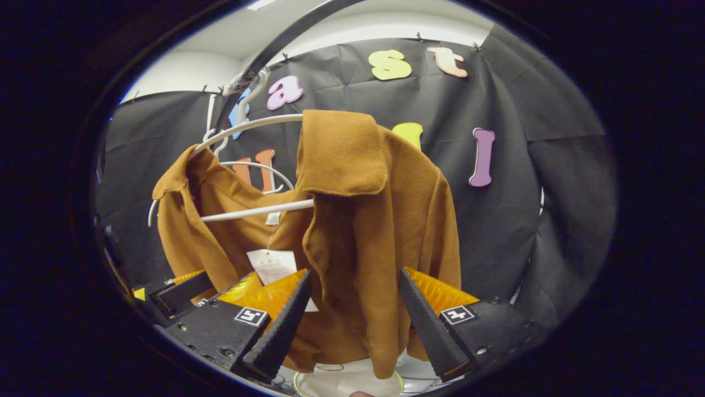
closer: pixel (x=292, y=289) or pixel (x=291, y=119): Pixel (x=292, y=289).
camera-nearest of pixel (x=470, y=224) and the paper tag at pixel (x=272, y=264): The paper tag at pixel (x=272, y=264).
depth order pixel (x=344, y=230) vs pixel (x=448, y=134) - farther: Pixel (x=448, y=134).
distance pixel (x=470, y=224) to pixel (x=303, y=71): 1.209 metres.
